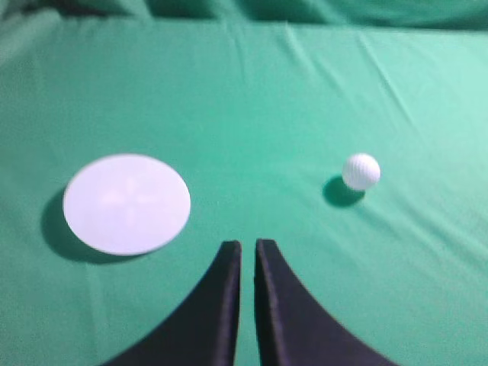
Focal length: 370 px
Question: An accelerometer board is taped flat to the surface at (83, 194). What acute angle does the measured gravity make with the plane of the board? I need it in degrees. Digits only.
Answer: 82

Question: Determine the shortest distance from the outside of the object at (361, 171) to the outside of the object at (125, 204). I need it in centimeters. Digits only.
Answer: 16.6

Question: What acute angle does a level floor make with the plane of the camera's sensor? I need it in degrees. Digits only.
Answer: 42

